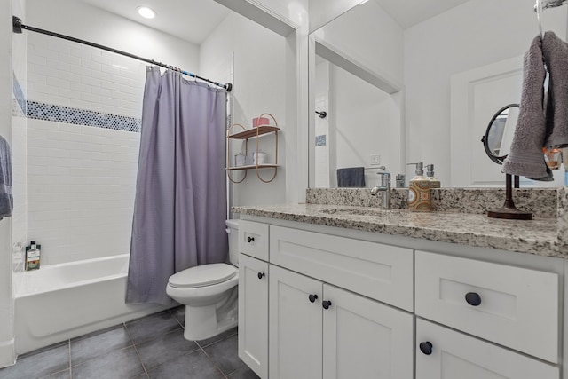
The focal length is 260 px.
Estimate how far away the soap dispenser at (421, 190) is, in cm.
108.4
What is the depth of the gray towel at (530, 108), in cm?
67.4
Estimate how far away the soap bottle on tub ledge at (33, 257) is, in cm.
200.8
